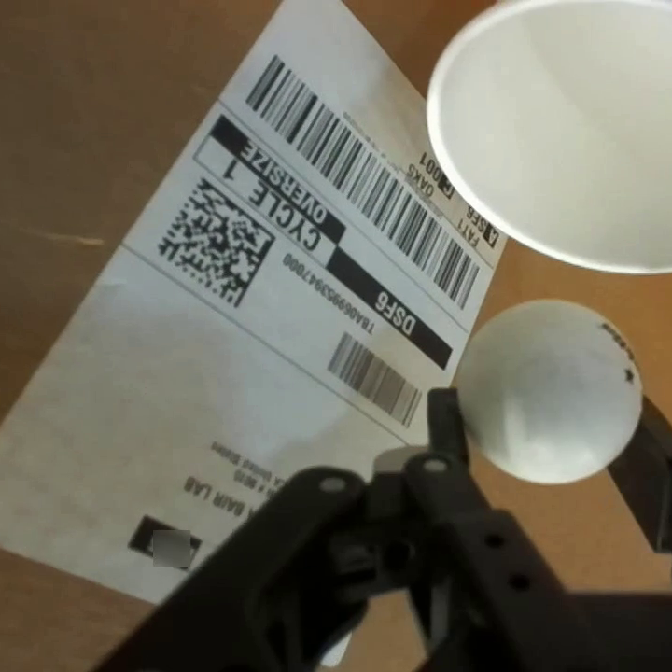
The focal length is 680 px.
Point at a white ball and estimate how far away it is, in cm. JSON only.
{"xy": [550, 390], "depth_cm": 14.8}
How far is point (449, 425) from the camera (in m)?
0.147
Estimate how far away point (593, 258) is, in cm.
19.6
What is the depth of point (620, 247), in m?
0.193
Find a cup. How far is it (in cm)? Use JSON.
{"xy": [624, 141], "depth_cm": 18.8}
